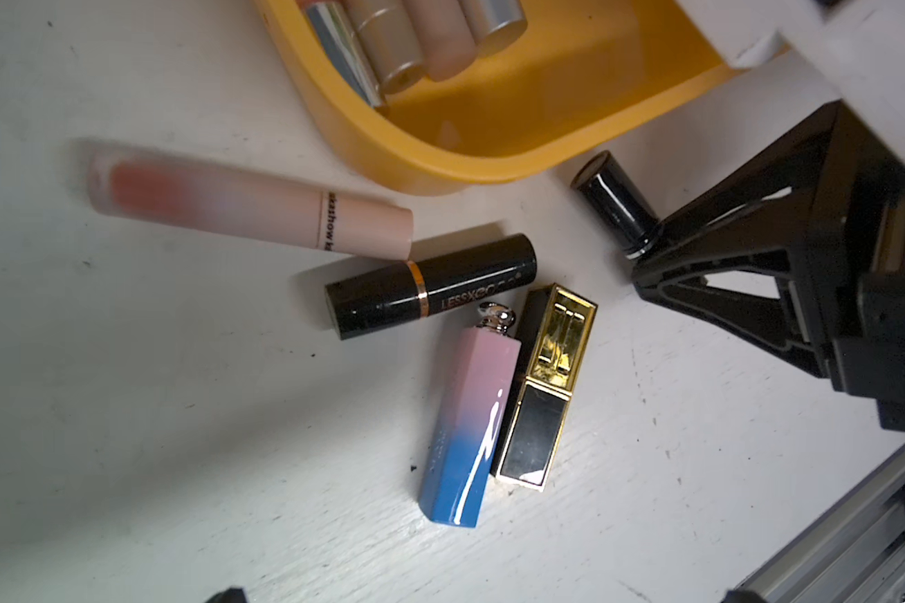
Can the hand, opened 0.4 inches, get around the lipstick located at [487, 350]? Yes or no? no
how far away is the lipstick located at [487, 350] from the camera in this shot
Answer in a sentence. From the lens, the lipstick located at [487, 350] is about 6.9 inches away.
